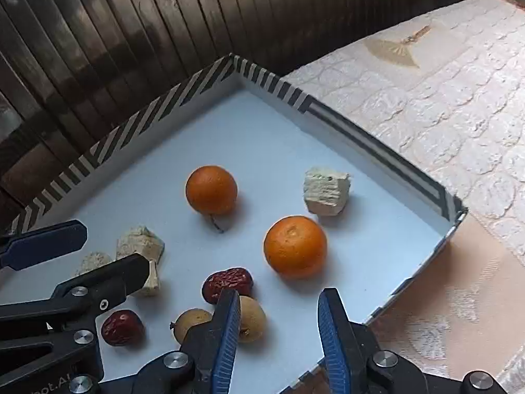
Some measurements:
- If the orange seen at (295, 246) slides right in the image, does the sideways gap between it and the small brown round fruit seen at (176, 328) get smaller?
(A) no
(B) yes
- (A) no
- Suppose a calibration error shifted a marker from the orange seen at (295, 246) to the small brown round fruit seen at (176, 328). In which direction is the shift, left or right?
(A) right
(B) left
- (B) left
